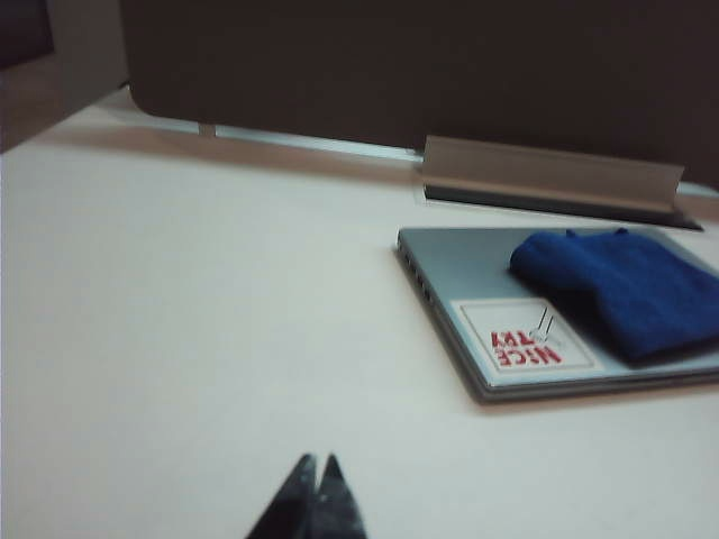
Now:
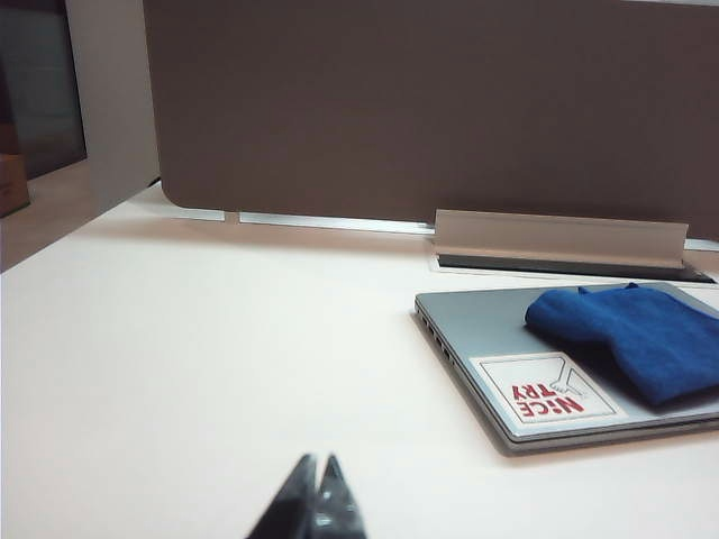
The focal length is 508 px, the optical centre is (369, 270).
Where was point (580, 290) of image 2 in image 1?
[568, 233]
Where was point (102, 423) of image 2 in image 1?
[63, 355]
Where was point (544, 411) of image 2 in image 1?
[521, 361]
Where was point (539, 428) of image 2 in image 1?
[515, 378]
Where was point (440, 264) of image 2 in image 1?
[427, 196]
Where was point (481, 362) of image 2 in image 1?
[462, 305]
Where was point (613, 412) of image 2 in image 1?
[591, 365]
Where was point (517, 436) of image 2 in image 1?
[492, 386]
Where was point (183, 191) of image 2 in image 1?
[155, 101]
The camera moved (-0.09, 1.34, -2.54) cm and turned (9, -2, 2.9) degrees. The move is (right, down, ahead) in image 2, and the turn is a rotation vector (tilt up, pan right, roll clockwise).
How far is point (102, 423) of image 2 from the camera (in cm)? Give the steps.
Same point in image 1: (63, 355)
Lens distortion: small
Corrected for the turn = (63, 355) rotated by (-9, 2, -2.9) degrees = (81, 453)
Parallax in y = 453 − 423 = 30 px
Pixels from centre = 453 − 270 = 183 px
Depth = (focal length × move down − pixels from centre × move ahead) ÷ parallax = (508 × 1.34 − 183 × (-2.54)) ÷ 30 = (680.72 − (-464.82)) ÷ 30 = 1145.54 ÷ 30 = 38.2 cm
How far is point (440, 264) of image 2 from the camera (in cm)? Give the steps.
Same point in image 1: (427, 196)
Lens distortion: small
Corrected for the turn = (427, 196) rotated by (-9, 2, -2.9) degrees = (443, 273)
Parallax in y = 273 − 264 = 9 px, too small to triangulate
Depth ≈ 73.2 cm
